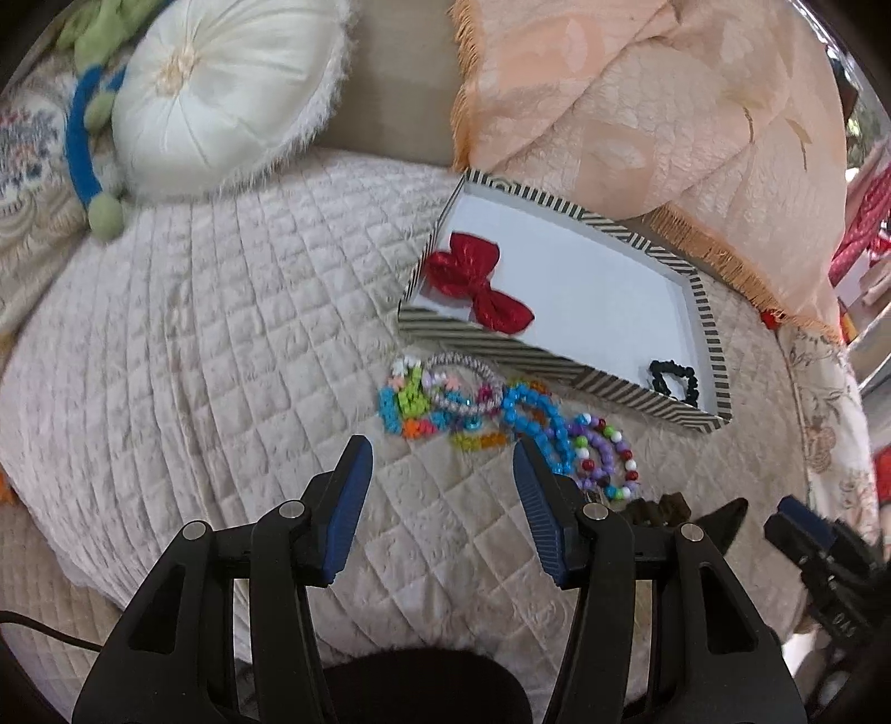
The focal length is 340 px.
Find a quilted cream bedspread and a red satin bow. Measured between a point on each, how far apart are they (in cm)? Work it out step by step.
Quilted cream bedspread: pixel (202, 363), depth ≈ 22.6 cm
Red satin bow: pixel (459, 272), depth ≈ 27.5 cm
Gap across the image ≈ 21.8 cm
Depth gap = 27.5 − 22.6 = 4.9 cm
Straight-line distance = √(gap across the image² + depth gap²) = √(21.8² + 4.9²) = 22.3 cm
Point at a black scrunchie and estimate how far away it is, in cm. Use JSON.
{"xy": [657, 368], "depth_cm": 28.1}
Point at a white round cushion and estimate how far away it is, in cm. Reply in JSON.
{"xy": [221, 126], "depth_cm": 25.4}
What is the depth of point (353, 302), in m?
0.28
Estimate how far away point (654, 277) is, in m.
0.37
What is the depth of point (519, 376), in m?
0.27
